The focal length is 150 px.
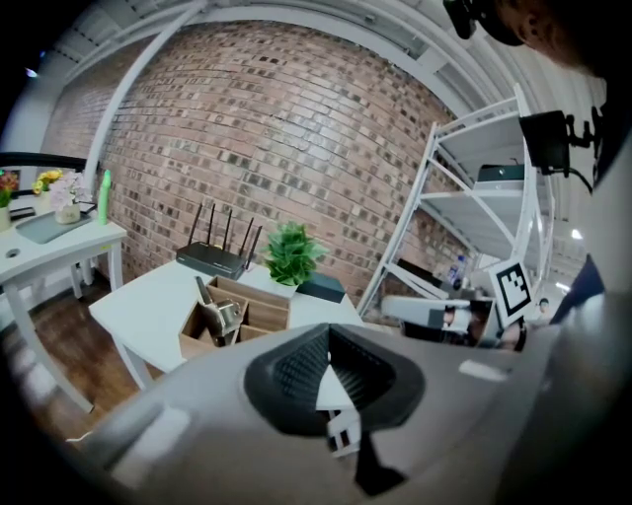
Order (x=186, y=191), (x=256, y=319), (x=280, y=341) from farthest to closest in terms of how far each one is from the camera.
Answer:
(x=186, y=191) → (x=256, y=319) → (x=280, y=341)

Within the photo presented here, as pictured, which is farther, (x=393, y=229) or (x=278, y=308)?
(x=393, y=229)

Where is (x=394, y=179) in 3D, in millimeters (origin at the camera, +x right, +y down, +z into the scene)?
(409, -402, 722)

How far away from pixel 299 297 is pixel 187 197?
751 millimetres

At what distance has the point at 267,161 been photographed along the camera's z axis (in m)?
0.616

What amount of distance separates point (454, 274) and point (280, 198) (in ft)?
3.275

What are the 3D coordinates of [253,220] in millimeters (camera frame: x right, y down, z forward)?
(-319, -152, 672)

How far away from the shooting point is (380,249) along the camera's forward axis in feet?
2.650

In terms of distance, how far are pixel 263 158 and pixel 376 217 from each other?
645mm

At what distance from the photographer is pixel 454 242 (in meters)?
0.890

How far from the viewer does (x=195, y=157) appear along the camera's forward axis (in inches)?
21.36

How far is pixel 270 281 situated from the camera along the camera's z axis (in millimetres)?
620

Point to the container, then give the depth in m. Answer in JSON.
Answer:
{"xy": [260, 308], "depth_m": 0.301}

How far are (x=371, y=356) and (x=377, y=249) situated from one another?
80.1 centimetres

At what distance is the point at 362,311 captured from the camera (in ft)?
2.648

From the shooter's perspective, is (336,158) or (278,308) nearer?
(278,308)

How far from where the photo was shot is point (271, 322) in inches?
12.27

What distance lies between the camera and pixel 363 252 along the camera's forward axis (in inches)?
31.37
